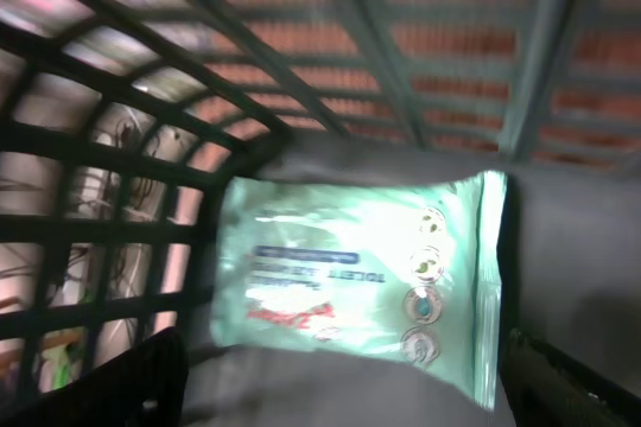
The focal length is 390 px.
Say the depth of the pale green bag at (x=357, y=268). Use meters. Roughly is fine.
0.16 m
